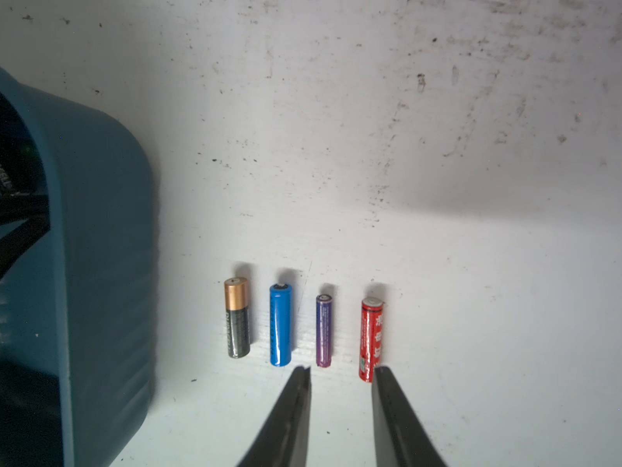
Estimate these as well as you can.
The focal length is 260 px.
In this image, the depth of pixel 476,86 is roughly 130 mm.
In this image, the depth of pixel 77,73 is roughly 174 mm.
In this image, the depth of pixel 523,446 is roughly 159 mm.
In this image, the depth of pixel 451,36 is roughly 129 mm.
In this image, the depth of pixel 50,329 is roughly 214 mm.
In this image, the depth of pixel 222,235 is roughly 174 mm.
